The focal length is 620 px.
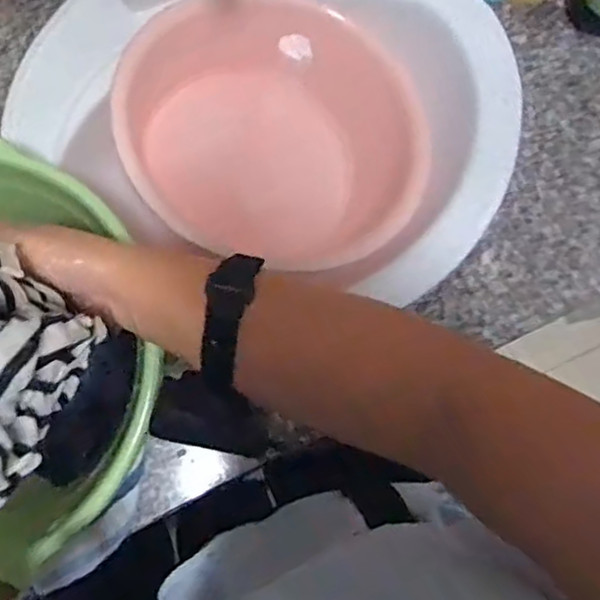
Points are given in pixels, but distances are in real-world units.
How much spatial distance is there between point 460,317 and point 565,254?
124 millimetres

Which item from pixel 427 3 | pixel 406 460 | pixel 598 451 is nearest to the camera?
pixel 598 451

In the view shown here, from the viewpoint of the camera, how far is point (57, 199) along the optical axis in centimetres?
46.3

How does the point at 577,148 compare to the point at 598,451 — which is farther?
the point at 577,148

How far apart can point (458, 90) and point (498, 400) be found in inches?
16.13

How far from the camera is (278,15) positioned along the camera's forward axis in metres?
0.629

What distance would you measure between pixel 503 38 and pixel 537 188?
16.2cm

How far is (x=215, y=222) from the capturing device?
2.068ft

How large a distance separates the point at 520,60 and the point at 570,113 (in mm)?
73

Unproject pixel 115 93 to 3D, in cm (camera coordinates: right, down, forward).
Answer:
(-17.3, -19.4, 53.7)

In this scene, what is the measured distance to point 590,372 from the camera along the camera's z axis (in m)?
1.515

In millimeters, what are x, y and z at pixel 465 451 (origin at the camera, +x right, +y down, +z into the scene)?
(80, 72, 367)

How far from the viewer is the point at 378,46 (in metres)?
0.651

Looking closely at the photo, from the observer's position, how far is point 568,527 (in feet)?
1.148

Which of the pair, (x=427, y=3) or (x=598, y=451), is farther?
(x=427, y=3)

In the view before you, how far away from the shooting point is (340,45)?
2.119ft

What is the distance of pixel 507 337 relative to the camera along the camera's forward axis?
63.1cm

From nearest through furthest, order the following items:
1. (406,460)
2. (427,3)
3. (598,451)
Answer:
(598,451)
(406,460)
(427,3)

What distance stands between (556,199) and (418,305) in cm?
17.9

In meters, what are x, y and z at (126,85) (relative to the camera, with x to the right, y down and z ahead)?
(-0.166, -0.207, 0.549)

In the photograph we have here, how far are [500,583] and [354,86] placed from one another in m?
0.497

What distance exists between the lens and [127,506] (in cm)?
55.7
